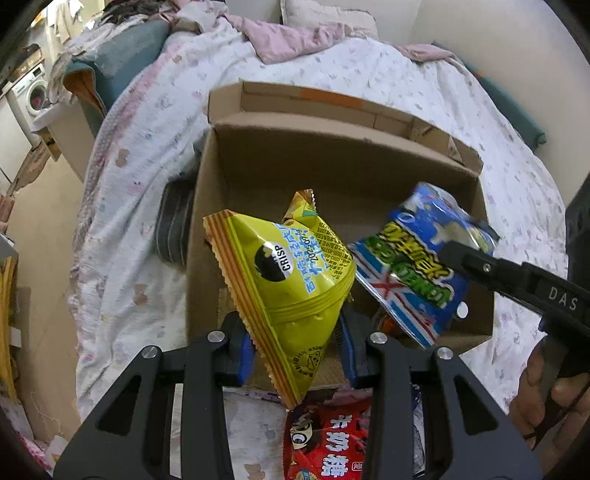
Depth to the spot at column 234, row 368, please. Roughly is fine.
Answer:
3 inches
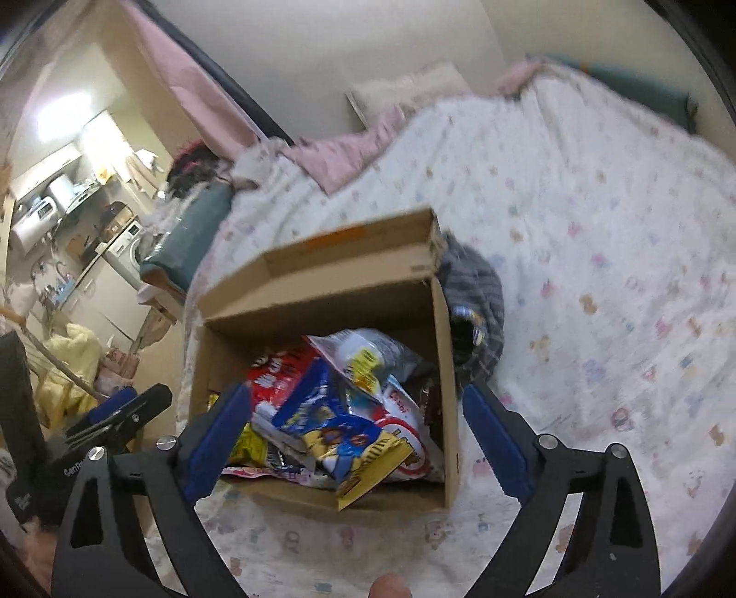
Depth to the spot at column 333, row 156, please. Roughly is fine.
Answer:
31 inches
